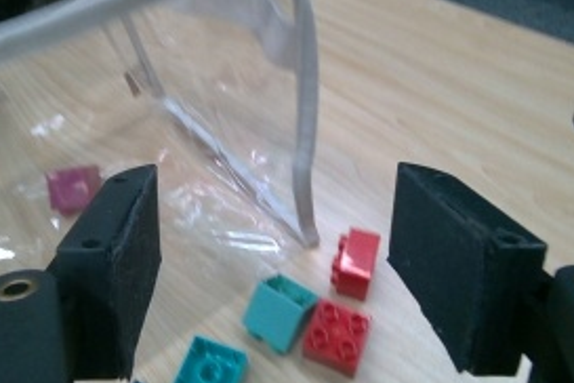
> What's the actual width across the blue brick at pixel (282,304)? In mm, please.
31
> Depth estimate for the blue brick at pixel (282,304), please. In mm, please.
259
